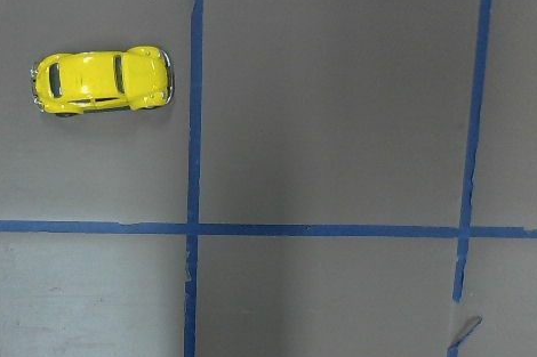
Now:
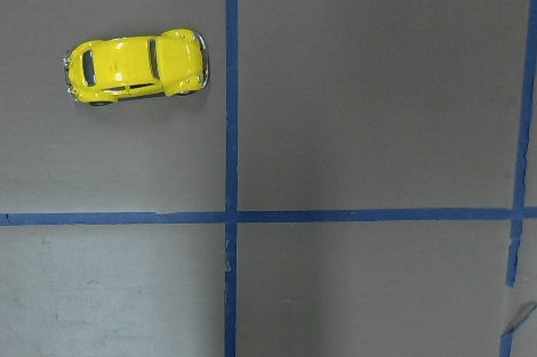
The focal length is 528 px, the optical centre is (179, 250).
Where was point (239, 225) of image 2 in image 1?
[200, 237]
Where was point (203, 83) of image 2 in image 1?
[168, 99]
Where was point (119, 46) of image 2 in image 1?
[86, 60]
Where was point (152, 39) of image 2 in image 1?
[118, 54]
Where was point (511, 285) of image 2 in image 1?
[457, 300]
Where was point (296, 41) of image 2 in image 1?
[258, 61]
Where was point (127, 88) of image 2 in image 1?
[92, 101]
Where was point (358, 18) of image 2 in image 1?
[317, 42]
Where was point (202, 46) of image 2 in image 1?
[167, 63]
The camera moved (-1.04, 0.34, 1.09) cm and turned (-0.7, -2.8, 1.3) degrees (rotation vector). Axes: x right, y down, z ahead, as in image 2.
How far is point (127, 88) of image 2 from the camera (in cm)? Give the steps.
Match in image 1: (92, 101)
Lens distortion: small
Without the rotation = (92, 101) rotated by (0.7, 2.8, -1.3) degrees = (115, 97)
Disparity in x = 115 - 127 = -12 px
Pixels from centre = 115 - 179 = -64 px
Depth = (focal length · move right - pixels from centre · move ahead) / disparity = (528 · (-1.04) - (-64) · 1.09) / (-12) = (-549.12 - (-69.76)) / (-12) = -479.36 / (-12) = 39.9 cm
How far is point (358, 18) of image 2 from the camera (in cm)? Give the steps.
Match in image 1: (317, 42)
Lens distortion: small
Without the rotation = (317, 42) rotated by (0.7, 2.8, -1.3) degrees = (341, 28)
Disparity in x = 341 - 358 = -17 px
Pixels from centre = 341 - 179 = 162 px
Depth = (focal length · move right - pixels from centre · move ahead) / disparity = (528 · (-1.04) - 162 · 1.09) / (-17) = (-549.12 - 176.58) / (-17) = -725.7 / (-17) = 42.7 cm
